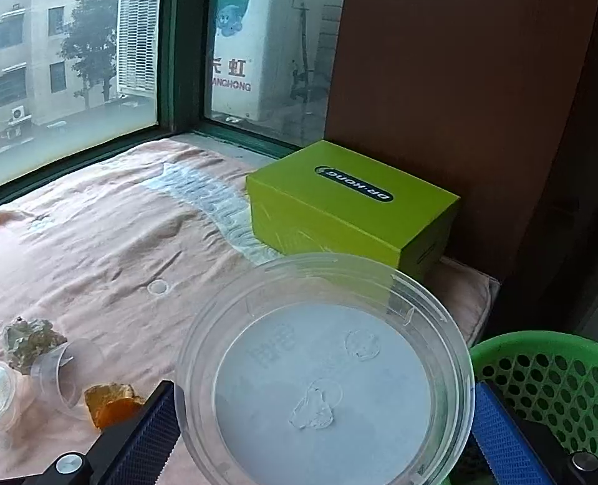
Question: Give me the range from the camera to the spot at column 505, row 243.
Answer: 42.4 centimeters

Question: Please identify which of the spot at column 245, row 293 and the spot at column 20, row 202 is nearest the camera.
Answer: The spot at column 245, row 293

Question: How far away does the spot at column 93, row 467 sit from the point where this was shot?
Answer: 6.6 centimeters

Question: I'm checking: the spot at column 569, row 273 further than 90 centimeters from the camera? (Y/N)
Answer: N

